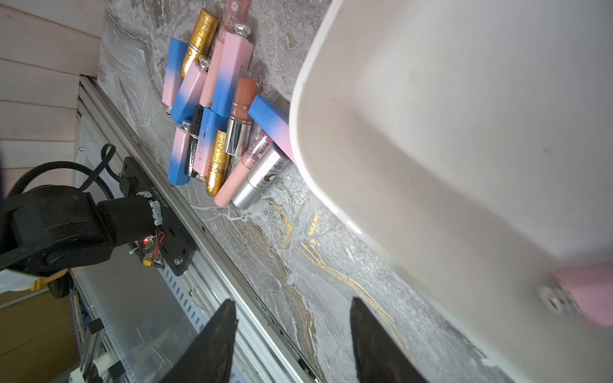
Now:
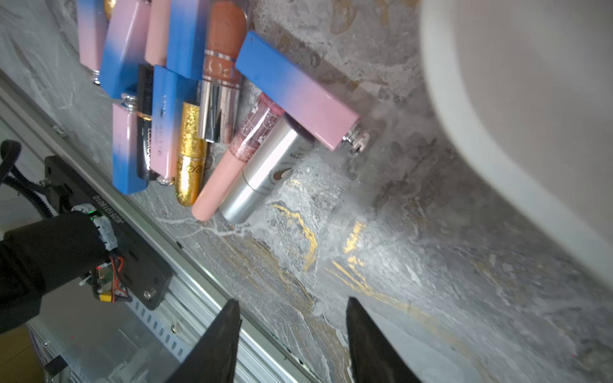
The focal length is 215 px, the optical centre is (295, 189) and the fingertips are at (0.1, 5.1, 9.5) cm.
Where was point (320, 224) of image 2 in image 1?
[294, 215]
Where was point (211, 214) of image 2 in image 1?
[226, 204]
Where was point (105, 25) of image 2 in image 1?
[180, 81]
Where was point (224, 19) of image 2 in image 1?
[244, 87]
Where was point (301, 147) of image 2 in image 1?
[281, 162]
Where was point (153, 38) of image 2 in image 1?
[205, 92]
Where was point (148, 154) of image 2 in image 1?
[192, 160]
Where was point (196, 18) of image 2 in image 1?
[230, 84]
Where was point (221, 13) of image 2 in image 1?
[243, 84]
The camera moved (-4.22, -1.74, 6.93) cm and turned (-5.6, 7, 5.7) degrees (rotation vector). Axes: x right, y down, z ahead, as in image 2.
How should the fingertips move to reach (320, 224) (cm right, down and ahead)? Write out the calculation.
Same point in image 1: (294, 215)
Lens distortion: small
With the camera's turn undone = (294, 215) rotated by (5.6, -7, -5.7) degrees = (269, 195)
Disparity in x = 269 - 320 = -51 px
Pixels from centre = 269 - 295 = -26 px
Depth = (focal length * move right - pixels from centre * move ahead) / disparity = (215 * (-4.22) - (-26) * 6.93) / (-51) = (-907.3 - (-180.18)) / (-51) = -727.12 / (-51) = 14.3 cm
Right of the camera = (x - centre x) * depth / focal length = (320 - 295) * 14.3 / 215 = 1.7 cm
Down from the camera = (y - centre y) * depth / focal length = (224 - 189) * 14.3 / 215 = 2.3 cm
Offset = (right, down, depth) - fingertips = (1.7, 2.3, 14.3) - (0.1, 5.1, 9.5) = (1.6, -2.8, 4.8) cm
Would closing now pinch that exact spot? no
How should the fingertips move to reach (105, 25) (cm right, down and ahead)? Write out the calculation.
Same point in image 1: (180, 81)
Lens distortion: small
With the camera's turn undone = (180, 81) rotated by (5.6, -7, -5.7) degrees = (122, 58)
Disparity in y = 58 - 25 = 33 px
Pixels from centre = 58 - 189 = -131 px
Depth = (focal length * move down - pixels from centre * move ahead) / disparity = (215 * (-1.74) - (-131) * 6.93) / 33 = (-374.1 - (-907.83)) / 33 = 533.73 / 33 = 16.2 cm
Right of the camera ≈ -14.4 cm
Down from the camera ≈ -11.6 cm
Offset = (right, down, depth) - fingertips = (-14.4, -11.6, 16.2) - (0.1, 5.1, 9.5) = (-14.5, -16.7, 6.7) cm
Would closing now pinch that exact spot? no
